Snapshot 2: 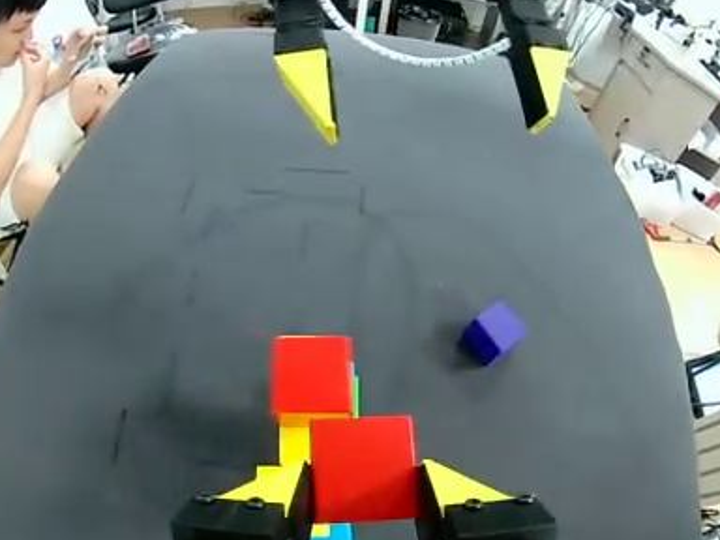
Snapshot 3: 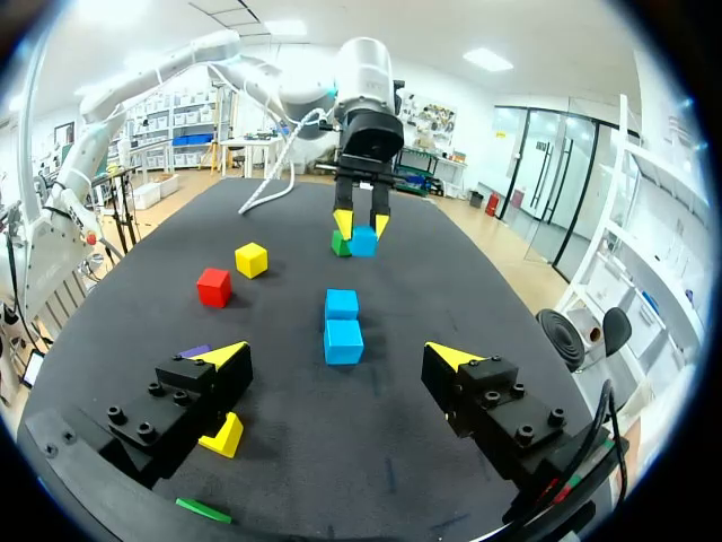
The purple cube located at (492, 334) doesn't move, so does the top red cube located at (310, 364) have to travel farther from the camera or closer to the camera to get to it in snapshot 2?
Farther

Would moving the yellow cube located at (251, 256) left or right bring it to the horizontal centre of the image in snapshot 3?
Right

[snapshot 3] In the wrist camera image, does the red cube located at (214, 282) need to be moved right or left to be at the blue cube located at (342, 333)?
Right

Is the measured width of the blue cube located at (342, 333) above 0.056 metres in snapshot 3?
No

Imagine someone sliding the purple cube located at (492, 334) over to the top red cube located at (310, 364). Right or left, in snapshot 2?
Left

